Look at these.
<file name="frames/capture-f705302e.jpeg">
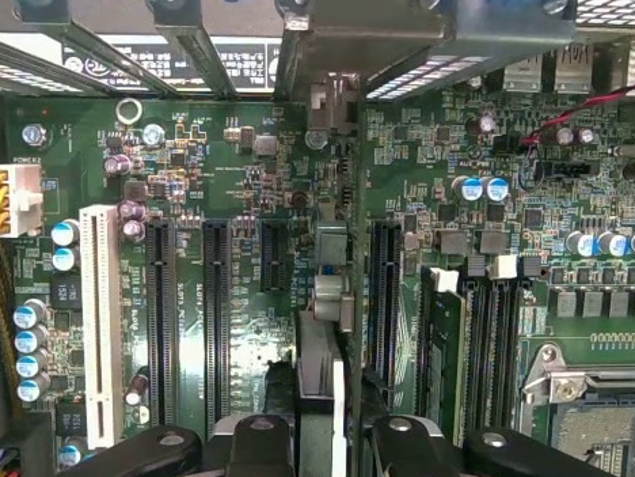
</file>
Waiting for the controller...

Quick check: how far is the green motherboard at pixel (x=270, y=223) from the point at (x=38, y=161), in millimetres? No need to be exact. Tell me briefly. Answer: Around 85 millimetres, point to point.
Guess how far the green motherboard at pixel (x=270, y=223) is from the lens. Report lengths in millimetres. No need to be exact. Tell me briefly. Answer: The green motherboard at pixel (x=270, y=223) sits about 192 millimetres away.
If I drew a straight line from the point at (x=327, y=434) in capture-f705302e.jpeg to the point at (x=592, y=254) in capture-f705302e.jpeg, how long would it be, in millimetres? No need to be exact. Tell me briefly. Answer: Approximately 137 millimetres.
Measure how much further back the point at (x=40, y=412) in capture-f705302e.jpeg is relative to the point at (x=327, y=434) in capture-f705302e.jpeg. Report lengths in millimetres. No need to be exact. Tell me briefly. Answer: 66 millimetres.
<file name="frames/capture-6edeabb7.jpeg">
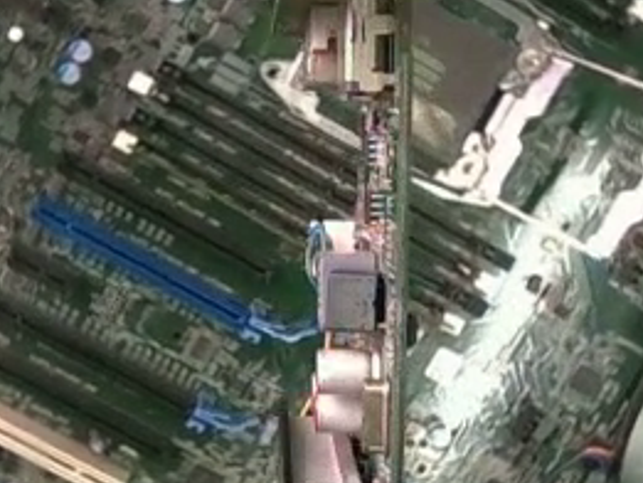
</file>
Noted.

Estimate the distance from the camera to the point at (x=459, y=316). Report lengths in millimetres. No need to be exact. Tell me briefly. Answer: That's 376 millimetres.
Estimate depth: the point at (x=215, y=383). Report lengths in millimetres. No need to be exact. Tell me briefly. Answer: Roughly 380 millimetres from the viewpoint.
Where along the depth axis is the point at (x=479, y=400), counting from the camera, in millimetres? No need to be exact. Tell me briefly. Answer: 388 millimetres from the camera.
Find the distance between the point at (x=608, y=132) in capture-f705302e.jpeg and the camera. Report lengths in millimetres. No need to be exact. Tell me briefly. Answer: Maybe 203 millimetres.
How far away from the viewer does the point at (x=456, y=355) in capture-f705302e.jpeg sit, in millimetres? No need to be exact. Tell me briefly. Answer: Looks like 177 millimetres.
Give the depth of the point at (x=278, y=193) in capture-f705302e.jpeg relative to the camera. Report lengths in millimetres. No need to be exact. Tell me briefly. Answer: 195 millimetres or so.
